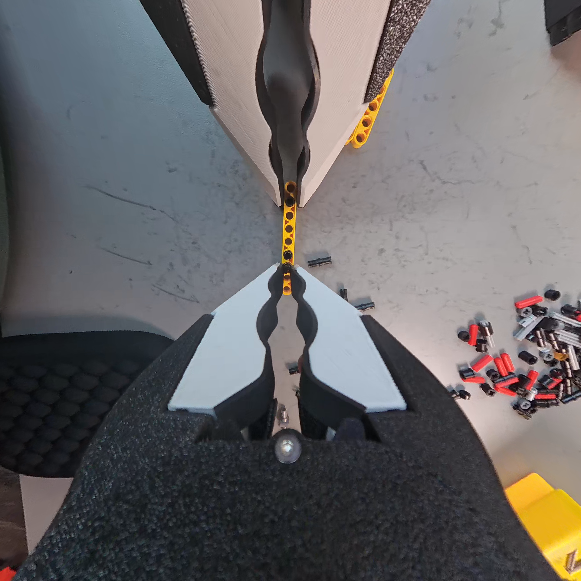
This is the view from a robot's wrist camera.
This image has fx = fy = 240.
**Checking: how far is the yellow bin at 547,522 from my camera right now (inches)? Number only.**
7.3

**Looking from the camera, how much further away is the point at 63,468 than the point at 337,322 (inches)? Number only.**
4.2

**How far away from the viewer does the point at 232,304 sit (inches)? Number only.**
4.0

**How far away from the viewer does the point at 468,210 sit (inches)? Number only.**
6.2

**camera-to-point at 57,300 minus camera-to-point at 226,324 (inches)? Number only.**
3.4

